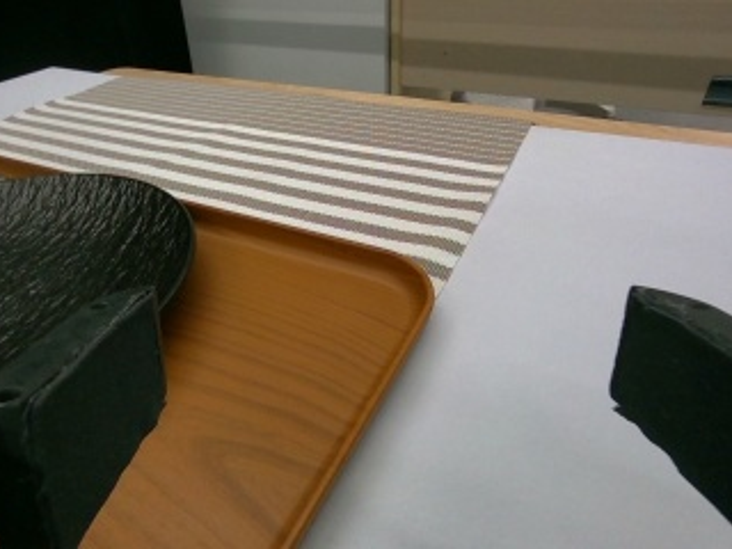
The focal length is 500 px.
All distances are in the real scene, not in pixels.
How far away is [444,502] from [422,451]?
0.018 m

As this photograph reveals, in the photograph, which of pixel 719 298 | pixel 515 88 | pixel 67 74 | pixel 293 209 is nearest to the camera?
pixel 719 298

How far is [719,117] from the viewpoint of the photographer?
1.223 m

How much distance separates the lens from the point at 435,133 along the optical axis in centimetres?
38.8

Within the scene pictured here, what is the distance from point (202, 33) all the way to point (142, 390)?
1.811m

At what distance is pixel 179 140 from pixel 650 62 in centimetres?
123.5

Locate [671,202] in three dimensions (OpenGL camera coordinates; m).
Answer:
(0.175, 0.042, -0.293)

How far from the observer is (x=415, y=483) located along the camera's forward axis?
15.5 centimetres

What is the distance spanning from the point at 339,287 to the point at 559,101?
1.397 m

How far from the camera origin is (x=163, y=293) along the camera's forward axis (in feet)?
0.657

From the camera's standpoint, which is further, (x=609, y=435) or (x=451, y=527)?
(x=609, y=435)

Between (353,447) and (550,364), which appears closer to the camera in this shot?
(353,447)

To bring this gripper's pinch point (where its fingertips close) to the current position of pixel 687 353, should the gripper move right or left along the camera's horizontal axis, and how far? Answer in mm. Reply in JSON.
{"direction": "right", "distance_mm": 47}

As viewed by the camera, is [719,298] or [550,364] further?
[719,298]

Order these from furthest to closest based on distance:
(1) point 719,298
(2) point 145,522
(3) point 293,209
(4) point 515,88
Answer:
(4) point 515,88, (3) point 293,209, (1) point 719,298, (2) point 145,522

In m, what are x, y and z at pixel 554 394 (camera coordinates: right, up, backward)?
(0.068, -0.043, -0.183)

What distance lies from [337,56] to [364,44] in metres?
0.096

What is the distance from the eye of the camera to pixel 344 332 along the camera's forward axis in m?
0.207

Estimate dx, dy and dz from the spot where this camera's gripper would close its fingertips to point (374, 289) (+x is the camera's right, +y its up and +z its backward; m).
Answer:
(0.000, 0.000, -0.117)

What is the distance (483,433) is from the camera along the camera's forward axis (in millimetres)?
169

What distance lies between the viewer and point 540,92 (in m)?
1.354

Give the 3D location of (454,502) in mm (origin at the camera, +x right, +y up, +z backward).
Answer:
(26, -68, -150)

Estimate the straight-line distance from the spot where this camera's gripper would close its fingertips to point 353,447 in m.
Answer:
0.062

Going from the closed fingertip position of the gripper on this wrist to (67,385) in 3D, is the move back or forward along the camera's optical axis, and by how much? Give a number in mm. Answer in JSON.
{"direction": "back", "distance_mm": 51}

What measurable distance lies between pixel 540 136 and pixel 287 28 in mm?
1347

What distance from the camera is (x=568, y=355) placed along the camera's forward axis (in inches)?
7.78

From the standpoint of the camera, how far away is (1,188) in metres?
0.277
